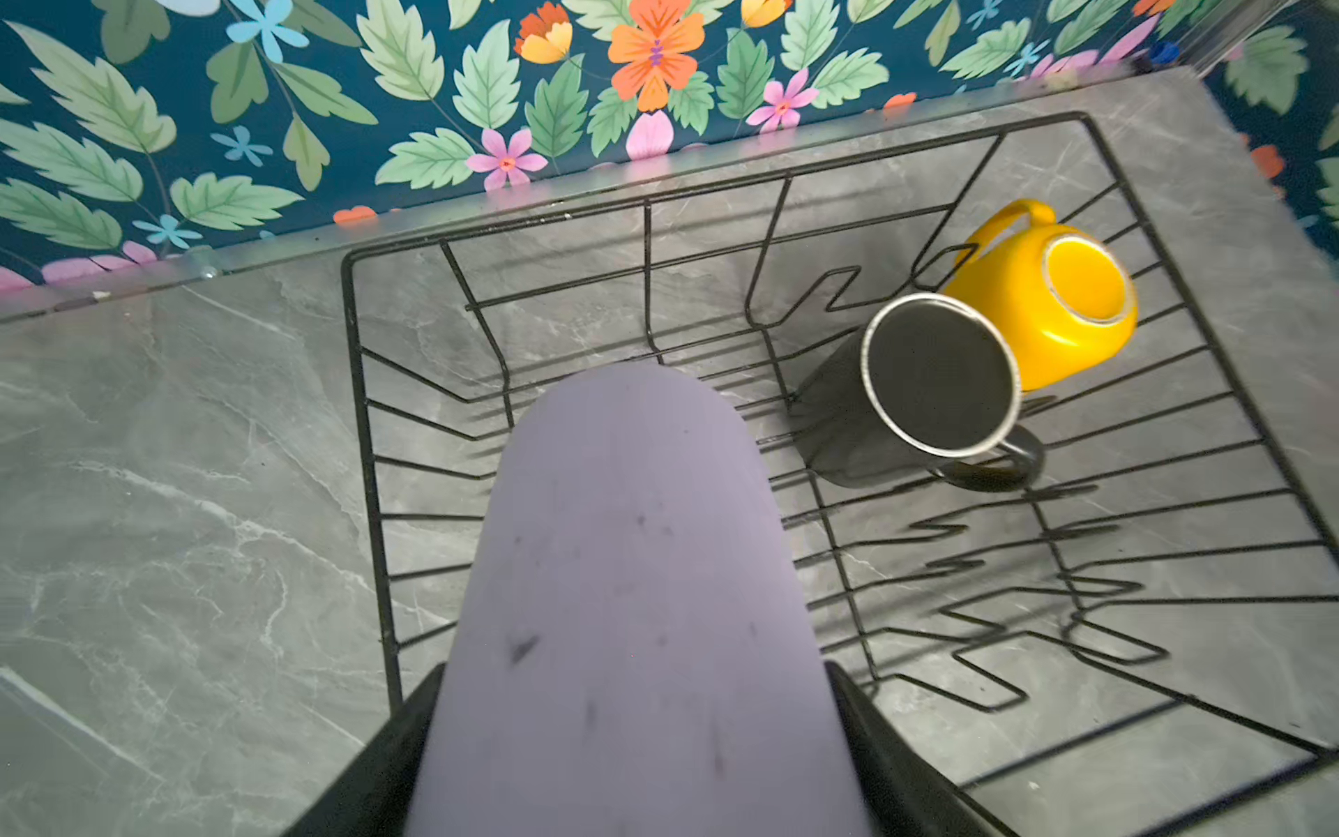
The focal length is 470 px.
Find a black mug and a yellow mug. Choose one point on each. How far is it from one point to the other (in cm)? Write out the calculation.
Black mug: at (913, 396), depth ≈ 22.3 cm
Yellow mug: at (1048, 283), depth ≈ 23.9 cm
Offset across the image ≈ 9.6 cm
Depth offset = 23.9 − 22.3 = 1.6 cm
Straight-line distance = √(offset across the image² + depth offset²) = √(9.6² + 1.6²) = 9.7 cm
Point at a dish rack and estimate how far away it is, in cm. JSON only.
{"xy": [1151, 425], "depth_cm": 36.6}
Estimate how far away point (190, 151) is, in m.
0.305
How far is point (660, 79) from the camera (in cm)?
35.8
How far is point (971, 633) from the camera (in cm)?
31.7
